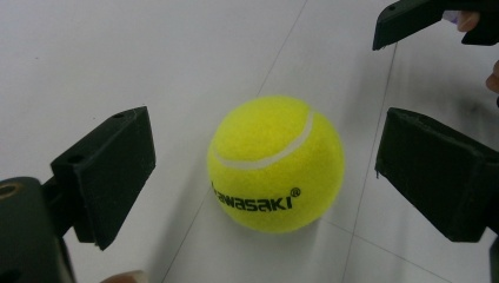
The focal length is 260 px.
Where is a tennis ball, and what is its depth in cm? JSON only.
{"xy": [275, 160], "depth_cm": 10.0}
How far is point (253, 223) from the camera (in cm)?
11.2
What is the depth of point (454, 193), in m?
0.066
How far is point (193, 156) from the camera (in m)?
0.159
